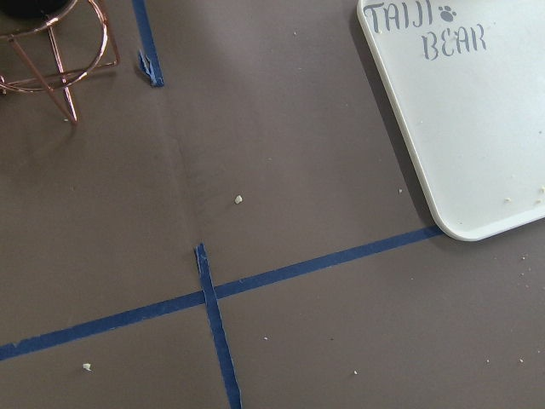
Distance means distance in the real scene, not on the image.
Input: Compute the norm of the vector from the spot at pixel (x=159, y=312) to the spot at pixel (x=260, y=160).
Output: I get 14 centimeters.
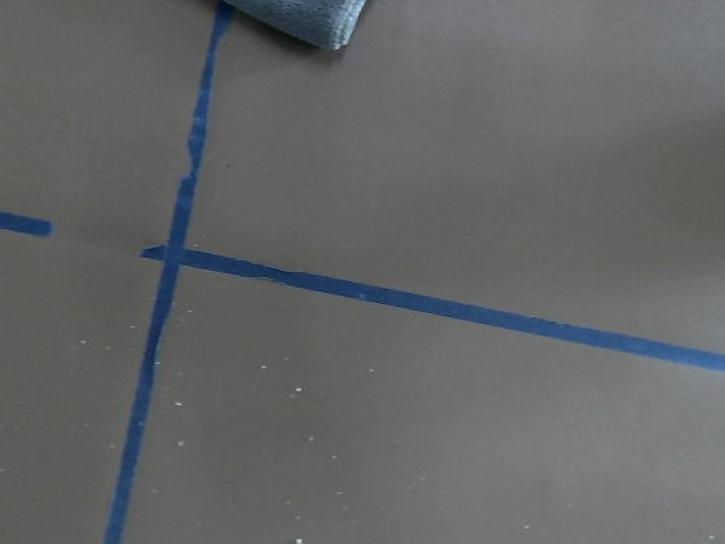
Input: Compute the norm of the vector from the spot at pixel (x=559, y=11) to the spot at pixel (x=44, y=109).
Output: I get 30 centimeters.
